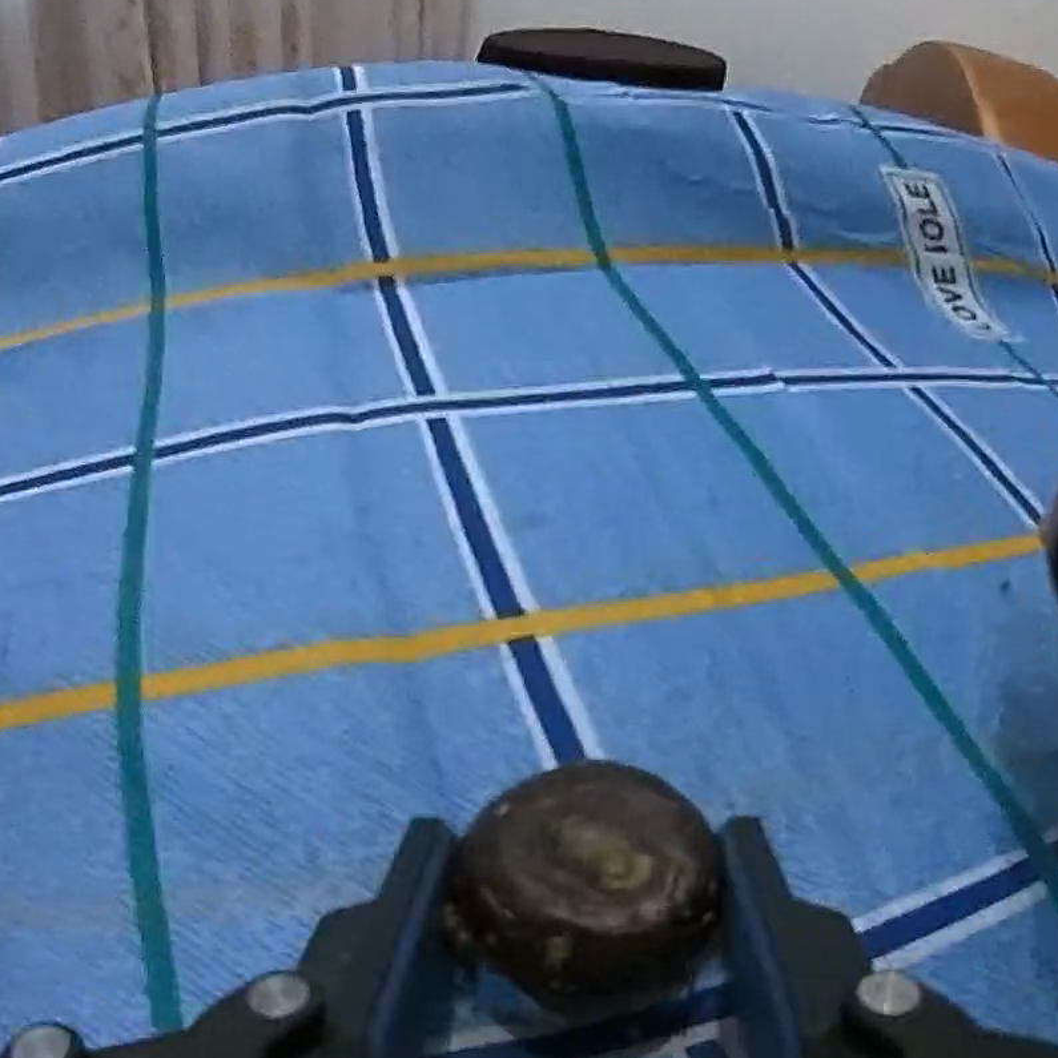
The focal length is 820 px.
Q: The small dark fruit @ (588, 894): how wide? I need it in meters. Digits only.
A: 0.037
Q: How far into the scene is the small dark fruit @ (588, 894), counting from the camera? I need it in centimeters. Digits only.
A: 10.2
